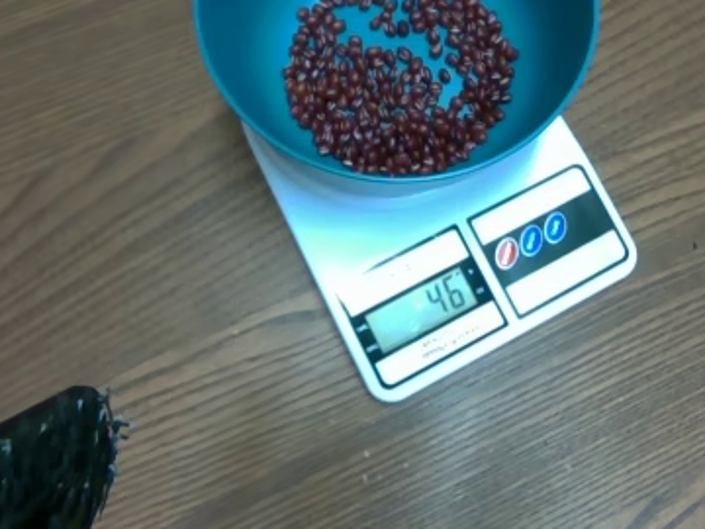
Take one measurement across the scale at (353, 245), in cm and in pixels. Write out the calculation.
Physical size ≈ 15.2 cm
Opposite edges: (311, 269), (574, 138)
Apparent size = √((574 - 311)² + (269 - 138)²) = 294 px
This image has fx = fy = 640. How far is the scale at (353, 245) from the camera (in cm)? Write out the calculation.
Depth = focal length × physical size / apparent size = 640 × 15.2 / 294 = 33.1 cm
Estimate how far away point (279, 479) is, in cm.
30.3
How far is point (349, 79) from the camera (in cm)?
31.5
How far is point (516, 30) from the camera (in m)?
0.33
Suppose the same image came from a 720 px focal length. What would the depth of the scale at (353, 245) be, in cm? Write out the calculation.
Depth = focal length × physical size / apparent size = 720 × 15.2 / 294 = 37.2 cm
